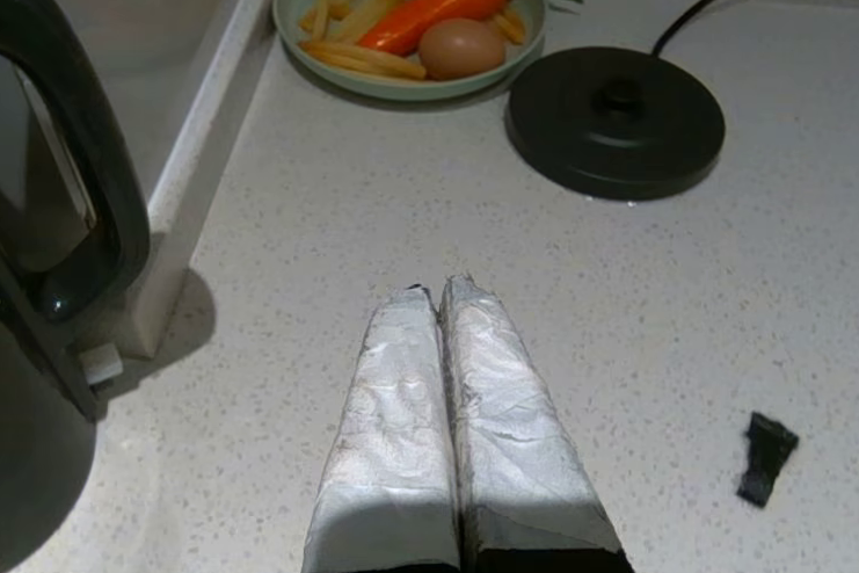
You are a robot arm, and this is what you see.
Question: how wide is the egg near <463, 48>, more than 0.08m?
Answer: No.

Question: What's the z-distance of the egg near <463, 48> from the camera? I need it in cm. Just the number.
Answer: 50.1

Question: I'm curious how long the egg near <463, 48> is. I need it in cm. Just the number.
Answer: 5.6

